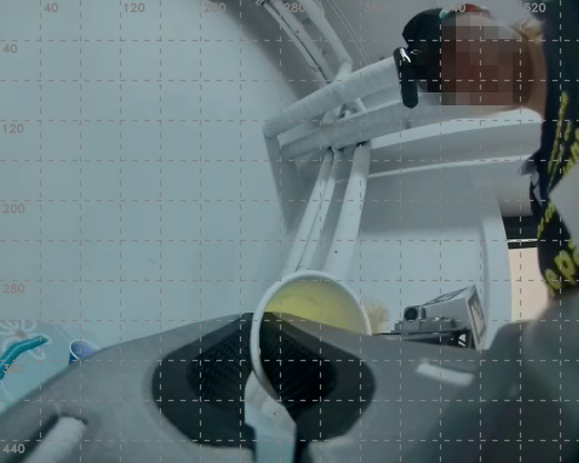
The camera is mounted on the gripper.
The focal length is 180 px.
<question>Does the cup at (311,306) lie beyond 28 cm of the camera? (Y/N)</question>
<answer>N</answer>
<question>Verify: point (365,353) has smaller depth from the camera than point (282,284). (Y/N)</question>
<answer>Y</answer>
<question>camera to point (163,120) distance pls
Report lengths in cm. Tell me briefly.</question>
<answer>Maybe 59.1 cm.</answer>
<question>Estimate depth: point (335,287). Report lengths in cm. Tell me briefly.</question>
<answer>Maybe 12.2 cm.</answer>
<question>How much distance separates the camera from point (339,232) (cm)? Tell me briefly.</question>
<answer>70.5 cm or so.</answer>
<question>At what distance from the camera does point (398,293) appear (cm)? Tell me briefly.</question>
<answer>About 68.6 cm from the camera.</answer>
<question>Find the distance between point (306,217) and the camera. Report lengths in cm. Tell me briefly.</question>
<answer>Close to 87.0 cm.</answer>
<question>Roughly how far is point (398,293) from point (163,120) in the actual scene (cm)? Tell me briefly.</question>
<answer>My estimate is 125.5 cm.</answer>
